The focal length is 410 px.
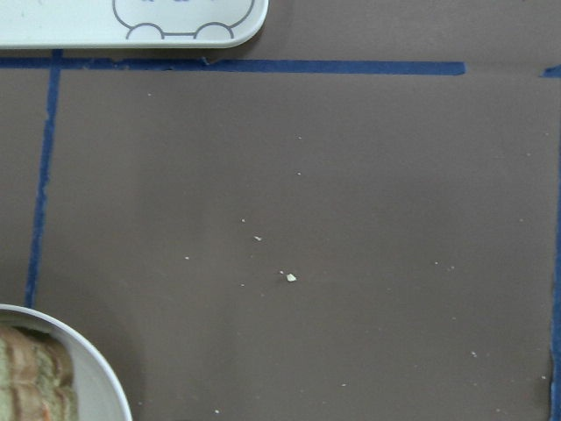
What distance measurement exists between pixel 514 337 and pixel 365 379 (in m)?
0.110

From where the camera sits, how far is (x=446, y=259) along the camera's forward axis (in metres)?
0.293

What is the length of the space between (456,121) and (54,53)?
1.071 ft

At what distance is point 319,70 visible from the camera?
31.1 centimetres

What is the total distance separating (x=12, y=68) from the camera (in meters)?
0.341

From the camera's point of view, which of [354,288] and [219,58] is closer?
[354,288]

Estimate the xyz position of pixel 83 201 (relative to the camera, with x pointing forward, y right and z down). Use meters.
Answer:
(0.327, -0.160, -0.006)

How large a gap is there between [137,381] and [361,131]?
25.9 centimetres

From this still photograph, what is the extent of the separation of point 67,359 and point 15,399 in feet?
0.142

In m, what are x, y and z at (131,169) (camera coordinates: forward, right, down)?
(0.324, -0.120, -0.032)

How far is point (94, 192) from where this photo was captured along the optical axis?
0.327 m

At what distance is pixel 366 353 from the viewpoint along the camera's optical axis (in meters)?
0.296

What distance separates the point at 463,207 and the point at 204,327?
21.2cm

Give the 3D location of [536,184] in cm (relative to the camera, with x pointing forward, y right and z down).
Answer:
(28.8, 18.2, -1.8)

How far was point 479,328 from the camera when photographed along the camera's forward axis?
11.34 inches

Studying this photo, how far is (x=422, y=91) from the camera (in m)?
0.301

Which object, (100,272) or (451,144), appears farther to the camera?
(100,272)

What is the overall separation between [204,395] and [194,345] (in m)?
0.038

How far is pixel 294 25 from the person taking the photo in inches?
12.39

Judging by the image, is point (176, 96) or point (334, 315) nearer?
point (334, 315)

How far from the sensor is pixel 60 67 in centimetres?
33.6
